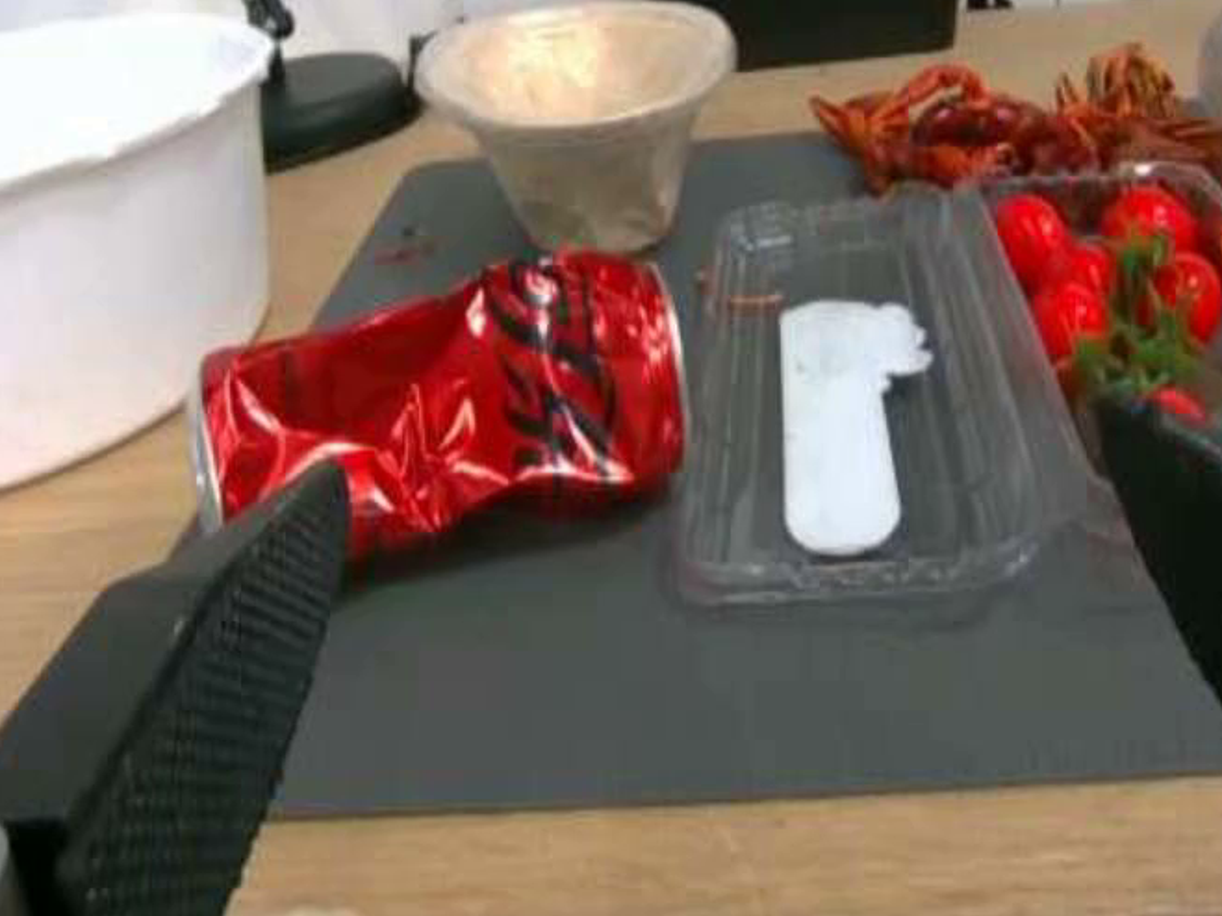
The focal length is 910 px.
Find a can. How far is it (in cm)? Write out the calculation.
Pixel: (447, 395)
Edge pixels: (198, 464), (679, 353)
Size in pixels = sqrt((679 - 198)^2 + (464 - 353)^2) = 494 px
Physical size ≈ 13.4 cm
Depth = focal length * physical size / size in pixels = 910 * 13.4 / 494 = 24.7 cm
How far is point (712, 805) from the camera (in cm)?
20.5
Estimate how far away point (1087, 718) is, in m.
0.21
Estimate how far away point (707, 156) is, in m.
0.53
